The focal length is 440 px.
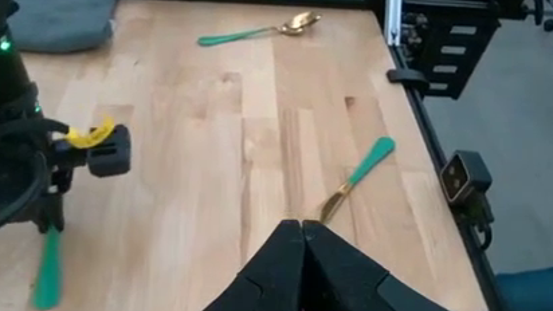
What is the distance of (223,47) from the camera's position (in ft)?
2.18

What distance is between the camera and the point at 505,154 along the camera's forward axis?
1.84 m

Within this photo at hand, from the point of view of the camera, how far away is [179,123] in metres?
0.54

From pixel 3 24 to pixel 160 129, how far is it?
0.26 m

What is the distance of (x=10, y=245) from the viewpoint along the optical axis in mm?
401

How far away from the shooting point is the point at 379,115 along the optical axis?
588mm

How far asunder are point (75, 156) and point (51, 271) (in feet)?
0.37

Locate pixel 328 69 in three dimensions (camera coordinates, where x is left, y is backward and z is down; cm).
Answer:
(-7.5, -65.1, -12.8)

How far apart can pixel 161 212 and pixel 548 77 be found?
7.915 feet

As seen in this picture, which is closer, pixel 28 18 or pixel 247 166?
pixel 247 166

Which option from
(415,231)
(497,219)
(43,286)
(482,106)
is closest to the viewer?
(43,286)

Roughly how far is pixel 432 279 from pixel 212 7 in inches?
22.00

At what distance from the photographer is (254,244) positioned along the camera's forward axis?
0.43 m

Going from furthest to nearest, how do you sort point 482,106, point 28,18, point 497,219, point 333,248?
point 482,106 > point 497,219 > point 28,18 > point 333,248

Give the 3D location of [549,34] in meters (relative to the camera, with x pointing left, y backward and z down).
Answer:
(-1.582, -2.598, -0.704)

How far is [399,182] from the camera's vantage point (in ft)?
1.66

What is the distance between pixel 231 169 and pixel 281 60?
0.757ft

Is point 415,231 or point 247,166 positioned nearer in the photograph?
point 415,231

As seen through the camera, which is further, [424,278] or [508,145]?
[508,145]

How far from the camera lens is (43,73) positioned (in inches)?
23.00

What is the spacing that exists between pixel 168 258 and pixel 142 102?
0.23 m

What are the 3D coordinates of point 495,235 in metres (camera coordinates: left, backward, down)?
(-0.768, -1.545, 0.281)

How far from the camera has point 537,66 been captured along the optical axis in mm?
2339
